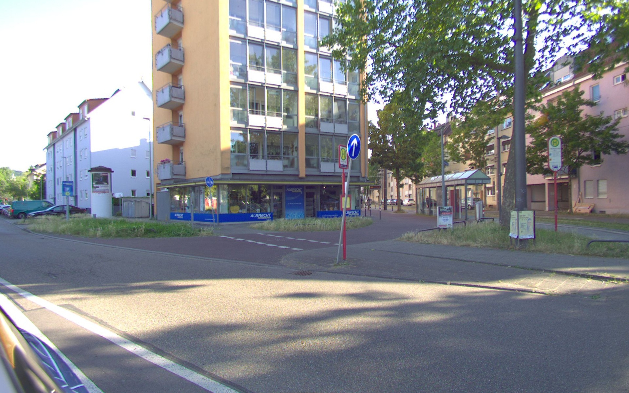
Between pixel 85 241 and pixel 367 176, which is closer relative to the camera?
pixel 85 241

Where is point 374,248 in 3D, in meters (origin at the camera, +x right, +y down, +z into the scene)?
(2.20, 1.74, 11.12)

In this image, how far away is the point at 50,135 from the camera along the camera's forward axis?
63344 millimetres

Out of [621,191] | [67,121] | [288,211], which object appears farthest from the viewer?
[67,121]

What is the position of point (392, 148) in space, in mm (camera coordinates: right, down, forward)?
(8084, -4424, 31917)

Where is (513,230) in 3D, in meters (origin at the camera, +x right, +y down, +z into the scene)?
(6.69, 1.12, 10.72)

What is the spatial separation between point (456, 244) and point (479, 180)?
10.8m

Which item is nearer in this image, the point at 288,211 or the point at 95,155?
the point at 288,211

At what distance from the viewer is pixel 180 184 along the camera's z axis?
873 inches

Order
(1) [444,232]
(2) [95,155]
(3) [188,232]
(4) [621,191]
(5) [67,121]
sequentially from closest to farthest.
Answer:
(1) [444,232] < (3) [188,232] < (4) [621,191] < (2) [95,155] < (5) [67,121]

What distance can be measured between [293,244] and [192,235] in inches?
213

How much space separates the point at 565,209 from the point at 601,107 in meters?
10.6

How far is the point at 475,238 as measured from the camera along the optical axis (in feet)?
39.4

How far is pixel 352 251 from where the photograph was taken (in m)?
10.5

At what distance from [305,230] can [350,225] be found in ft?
9.97

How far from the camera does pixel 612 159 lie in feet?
89.2

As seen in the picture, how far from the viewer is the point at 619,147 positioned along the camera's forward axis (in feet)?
81.3

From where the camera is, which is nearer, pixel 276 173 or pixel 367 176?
pixel 276 173

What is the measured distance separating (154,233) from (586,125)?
31.3 meters

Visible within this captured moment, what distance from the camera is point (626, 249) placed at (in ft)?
30.2

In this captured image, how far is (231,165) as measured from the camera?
69.6ft

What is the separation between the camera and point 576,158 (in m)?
26.3

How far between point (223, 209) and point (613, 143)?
31.9 m
